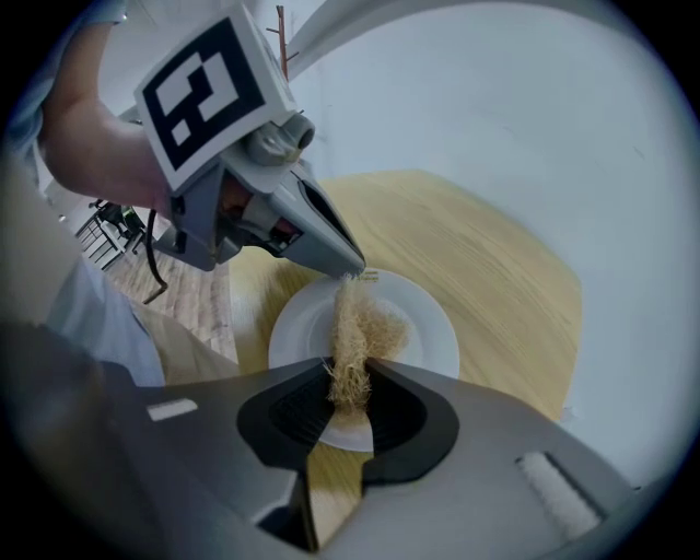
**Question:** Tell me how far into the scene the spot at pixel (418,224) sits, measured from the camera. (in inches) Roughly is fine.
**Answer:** 10 in

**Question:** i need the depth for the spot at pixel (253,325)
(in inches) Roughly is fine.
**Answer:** 6 in

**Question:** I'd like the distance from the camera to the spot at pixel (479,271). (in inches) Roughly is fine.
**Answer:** 7 in

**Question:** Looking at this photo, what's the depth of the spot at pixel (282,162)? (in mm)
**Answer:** 91 mm

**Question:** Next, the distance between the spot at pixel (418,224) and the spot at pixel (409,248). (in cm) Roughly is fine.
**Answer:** 7 cm

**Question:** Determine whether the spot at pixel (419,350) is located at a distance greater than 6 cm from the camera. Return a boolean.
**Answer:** true

